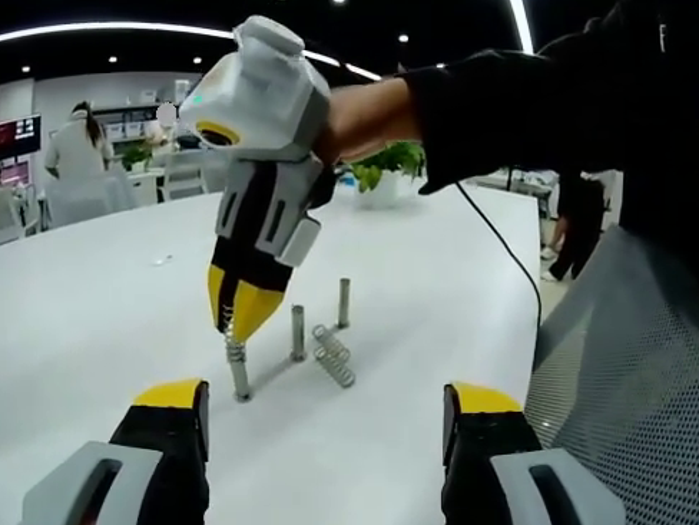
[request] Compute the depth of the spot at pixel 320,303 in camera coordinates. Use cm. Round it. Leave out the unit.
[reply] 39
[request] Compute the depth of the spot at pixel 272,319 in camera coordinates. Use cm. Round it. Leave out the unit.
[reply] 35
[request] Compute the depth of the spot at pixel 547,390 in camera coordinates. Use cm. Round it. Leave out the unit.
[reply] 25
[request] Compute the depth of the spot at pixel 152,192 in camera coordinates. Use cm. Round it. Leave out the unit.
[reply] 238
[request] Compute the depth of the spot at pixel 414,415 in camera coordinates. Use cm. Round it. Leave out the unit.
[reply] 23
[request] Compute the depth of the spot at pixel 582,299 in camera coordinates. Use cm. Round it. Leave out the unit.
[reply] 29
